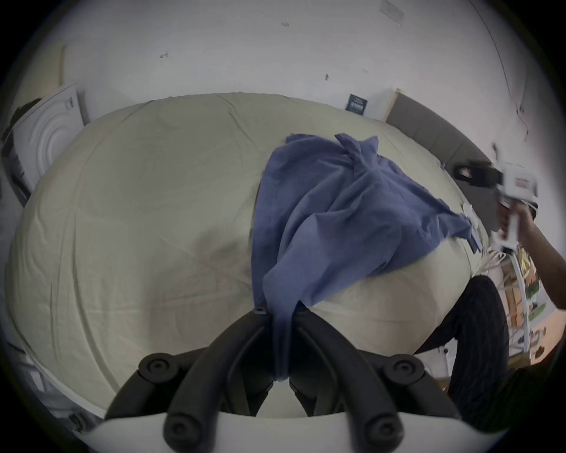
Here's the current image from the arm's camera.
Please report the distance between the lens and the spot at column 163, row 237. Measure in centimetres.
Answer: approximately 16.6 cm
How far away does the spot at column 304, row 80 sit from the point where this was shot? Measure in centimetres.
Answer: approximately 76.2 cm
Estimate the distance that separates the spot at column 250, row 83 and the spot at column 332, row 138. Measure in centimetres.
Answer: approximately 71.0 cm
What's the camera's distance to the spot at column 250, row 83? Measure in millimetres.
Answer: approximately 712 mm
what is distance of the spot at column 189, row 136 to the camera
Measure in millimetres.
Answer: approximately 301 mm
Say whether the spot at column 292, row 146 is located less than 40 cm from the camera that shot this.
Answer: yes
